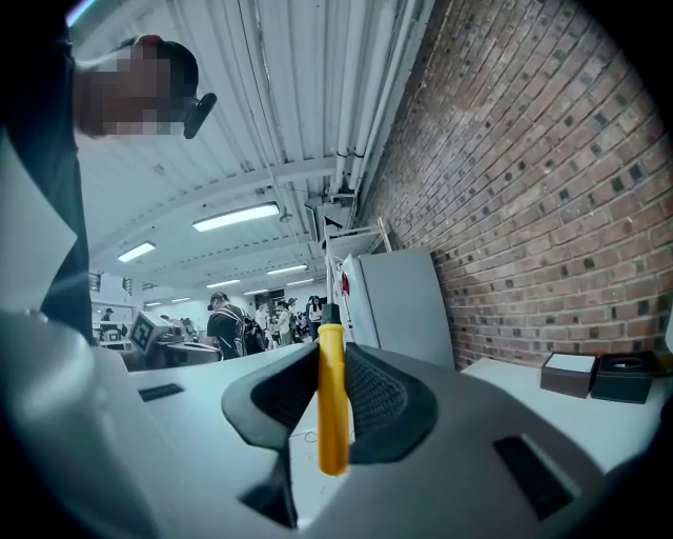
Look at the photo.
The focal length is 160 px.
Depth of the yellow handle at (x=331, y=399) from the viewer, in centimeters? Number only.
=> 8.5
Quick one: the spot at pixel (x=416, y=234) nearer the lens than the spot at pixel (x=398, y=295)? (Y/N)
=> N
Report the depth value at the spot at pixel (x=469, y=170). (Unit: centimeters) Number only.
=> 58.9
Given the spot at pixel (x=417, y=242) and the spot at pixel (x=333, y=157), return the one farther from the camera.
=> spot at pixel (x=333, y=157)
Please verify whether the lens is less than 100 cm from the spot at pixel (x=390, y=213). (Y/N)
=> N
